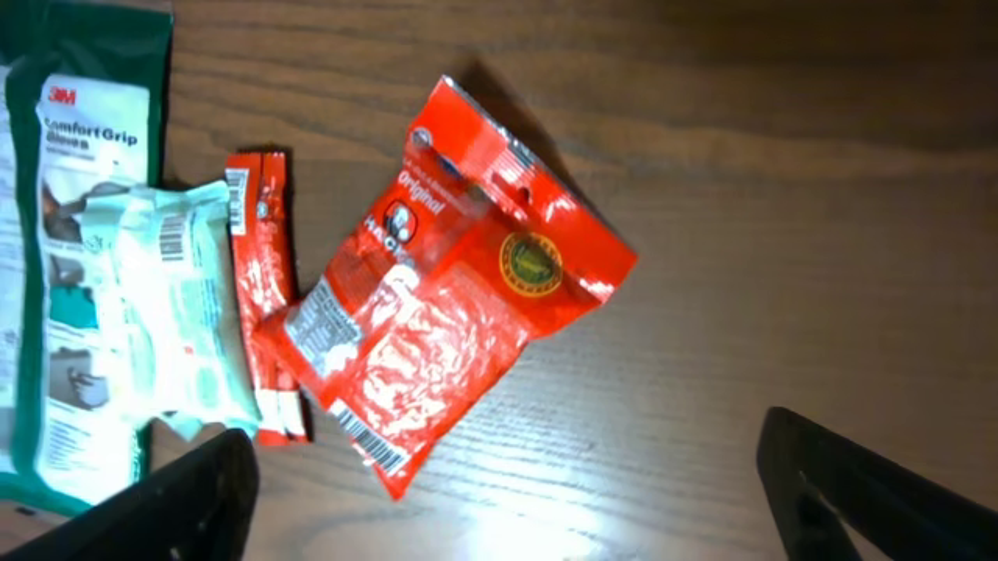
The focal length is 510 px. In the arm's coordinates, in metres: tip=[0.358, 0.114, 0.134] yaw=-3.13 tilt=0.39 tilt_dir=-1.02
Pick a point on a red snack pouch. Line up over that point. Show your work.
Red snack pouch: pixel (476, 259)
Spot straight below the gripper: (554, 335)
Offset right in the image: about -0.032 m
Offset up in the image: about 0.031 m
Image right, in the arm's axes = (cos(yaw), sin(yaw)) = (cos(-3.13), sin(-3.13)) = (-1.000, -0.012)
Image up, in the arm's axes = (-sin(yaw), cos(yaw)) = (0.012, -1.000)
Move = offset right * image right + offset up * image up = -0.032 * (-1.000, -0.012) + 0.031 * (0.012, -1.000) = (0.032, -0.031) m
Target = tip + move = (0.358, 0.114) + (0.032, -0.031) = (0.390, 0.083) m
Distance to move = sqrt(0.032^2 + (-0.031)^2) = 0.045 m
Lined up before the move (within 0.02 m)? 0.045 >= 0.02, so no
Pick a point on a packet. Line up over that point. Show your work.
Packet: pixel (153, 231)
Spot straight below the gripper: (554, 335)
Offset right in the image: about -0.198 m
Offset up in the image: about 0.042 m
Image right, in the arm's axes = (cos(yaw), sin(yaw)) = (cos(-3.13), sin(-3.13)) = (-1.000, -0.012)
Image up, in the arm's axes = (-sin(yaw), cos(yaw)) = (0.012, -1.000)
Move = offset right * image right + offset up * image up = -0.198 * (-1.000, -0.012) + 0.042 * (0.012, -1.000) = (0.199, -0.040) m
Target = tip + move = (0.358, 0.114) + (0.199, -0.040) = (0.557, 0.074) m
Distance to move = sqrt(0.199^2 + (-0.040)^2) = 0.203 m
Lined up before the move (within 0.02 m)? 0.203 >= 0.02, so no
